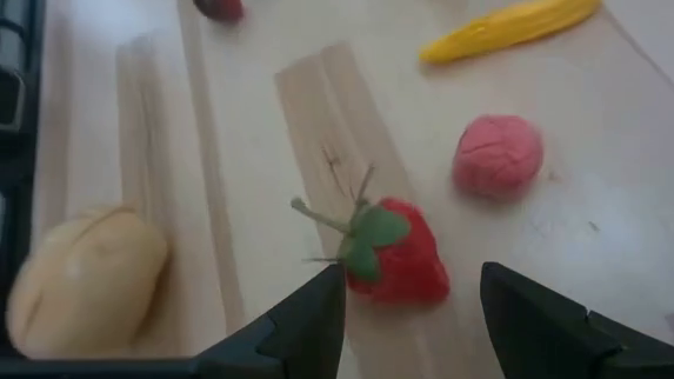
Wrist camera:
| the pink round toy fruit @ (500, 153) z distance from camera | 0.115 m |
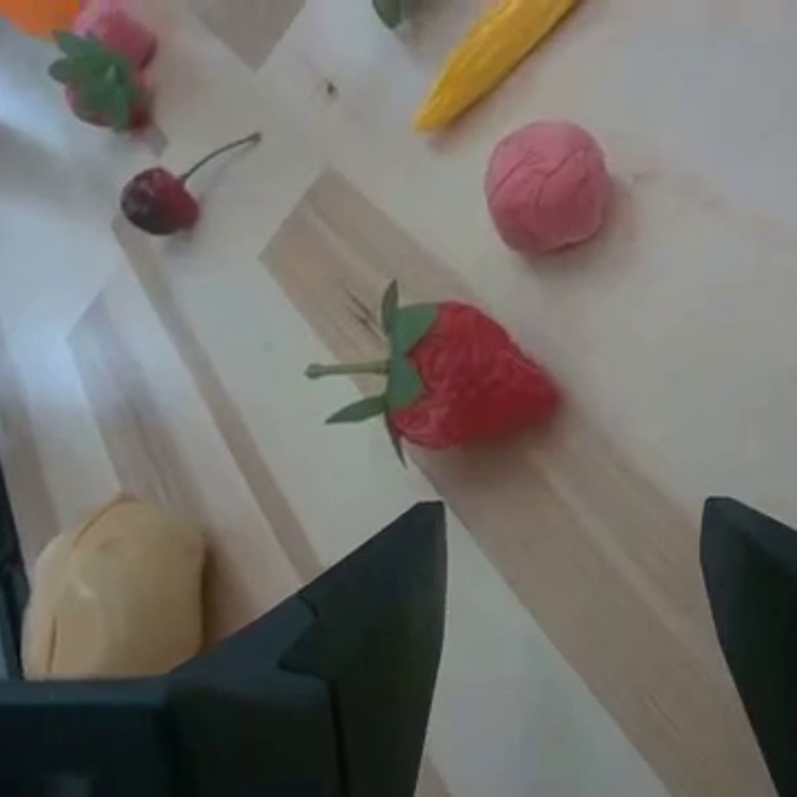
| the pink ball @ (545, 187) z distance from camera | 0.151 m |
